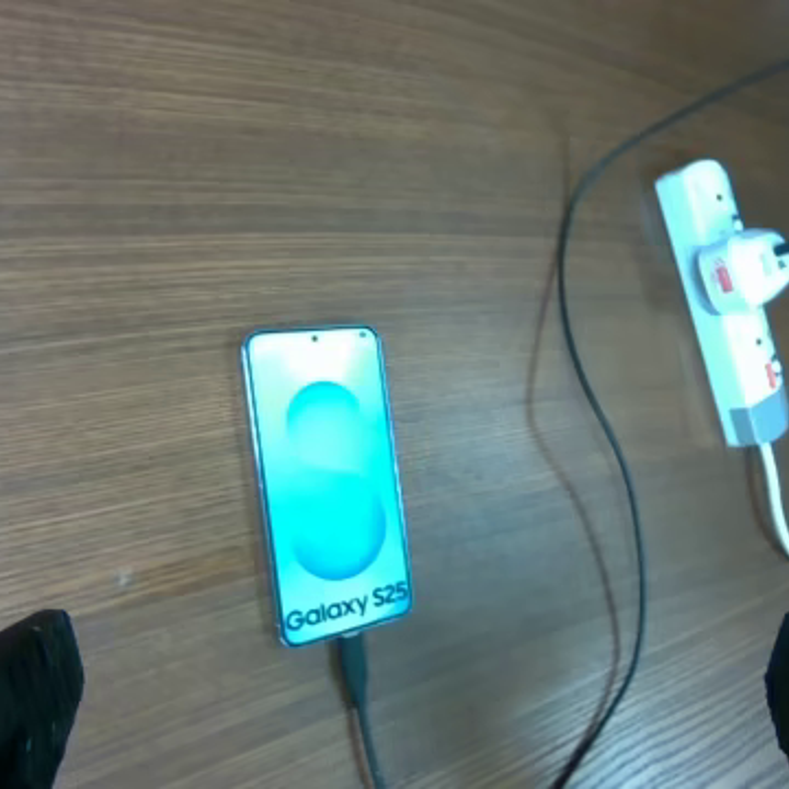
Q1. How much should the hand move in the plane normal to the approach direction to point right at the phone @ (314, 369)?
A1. left by 2.2 in and down by 2.5 in

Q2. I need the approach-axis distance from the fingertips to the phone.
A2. 9.4 in

